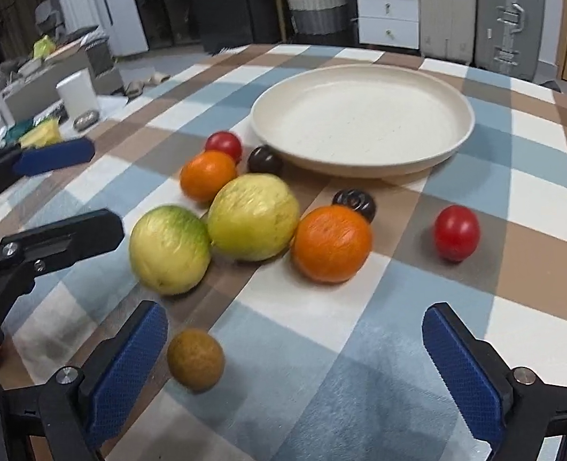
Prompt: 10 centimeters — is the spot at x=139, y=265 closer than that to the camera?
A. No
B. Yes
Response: A

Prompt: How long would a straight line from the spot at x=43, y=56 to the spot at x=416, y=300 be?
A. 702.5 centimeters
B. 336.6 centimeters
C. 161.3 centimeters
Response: C

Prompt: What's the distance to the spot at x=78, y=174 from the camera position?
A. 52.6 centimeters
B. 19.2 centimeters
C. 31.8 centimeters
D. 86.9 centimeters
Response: C

